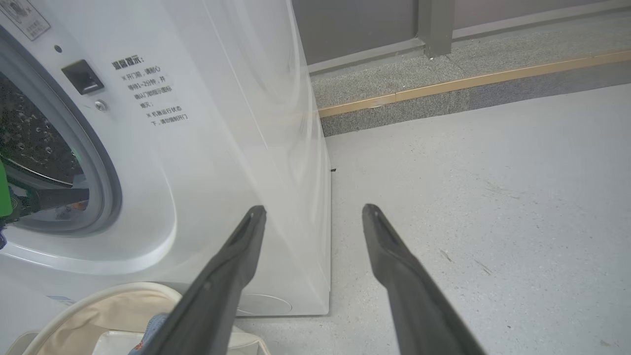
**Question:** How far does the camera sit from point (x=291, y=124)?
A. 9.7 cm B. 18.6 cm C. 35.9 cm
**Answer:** C. 35.9 cm

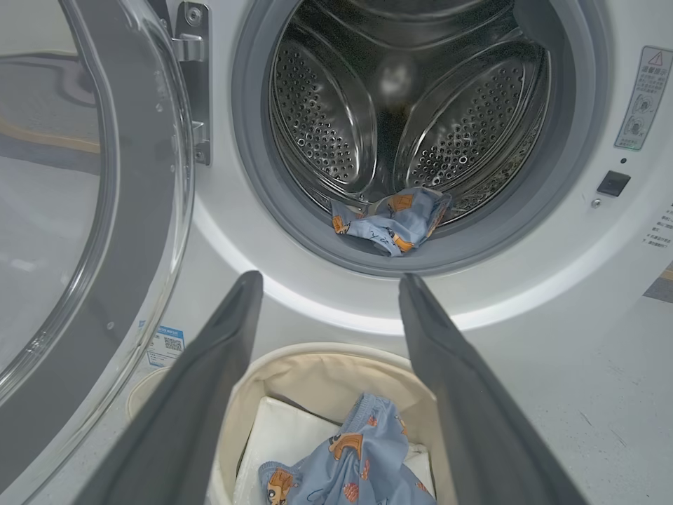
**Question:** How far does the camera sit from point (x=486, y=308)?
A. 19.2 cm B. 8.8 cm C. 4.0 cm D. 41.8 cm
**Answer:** D. 41.8 cm

